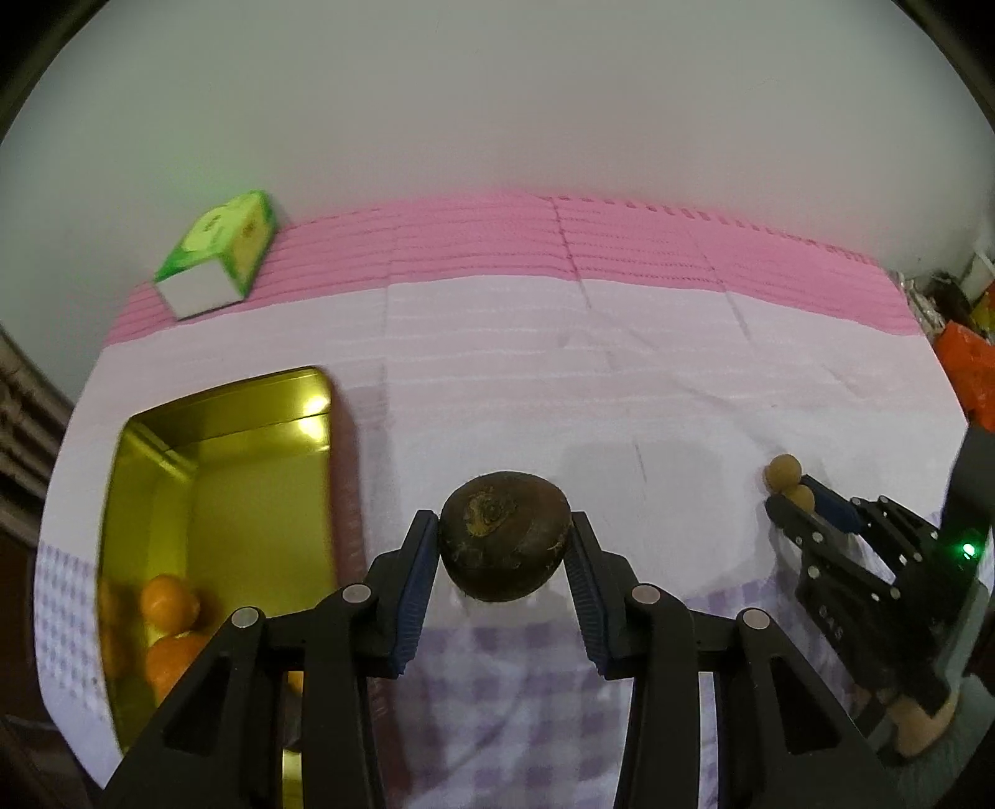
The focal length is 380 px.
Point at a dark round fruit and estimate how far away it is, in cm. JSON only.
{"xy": [504, 536], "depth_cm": 10.1}
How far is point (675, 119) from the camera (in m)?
0.273
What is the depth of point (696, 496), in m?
0.202
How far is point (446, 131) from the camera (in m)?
0.294
